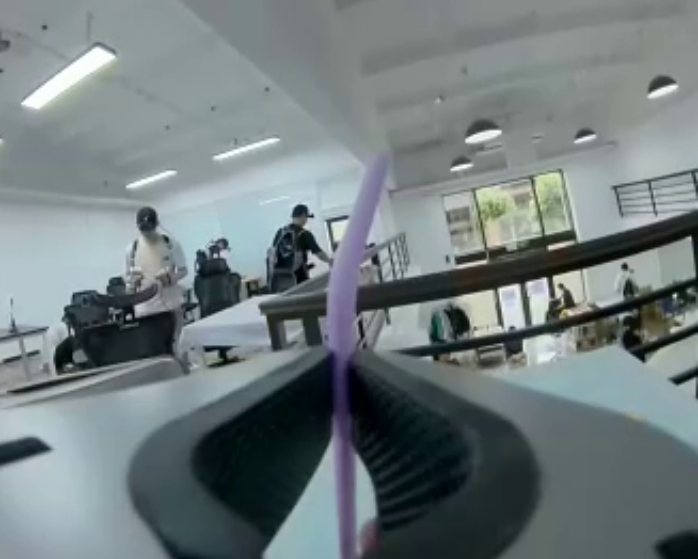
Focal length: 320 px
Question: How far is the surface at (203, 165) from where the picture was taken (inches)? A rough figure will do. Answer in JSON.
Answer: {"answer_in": 207}

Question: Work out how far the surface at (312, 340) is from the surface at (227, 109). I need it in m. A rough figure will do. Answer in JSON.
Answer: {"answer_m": 4.48}

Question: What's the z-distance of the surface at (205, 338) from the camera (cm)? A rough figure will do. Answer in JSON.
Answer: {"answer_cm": 218}

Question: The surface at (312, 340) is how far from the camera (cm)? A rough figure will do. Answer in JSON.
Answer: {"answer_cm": 112}

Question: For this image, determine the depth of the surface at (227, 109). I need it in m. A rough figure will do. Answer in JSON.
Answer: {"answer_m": 4.23}

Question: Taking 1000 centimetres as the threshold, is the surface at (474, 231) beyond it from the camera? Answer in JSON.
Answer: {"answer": false}

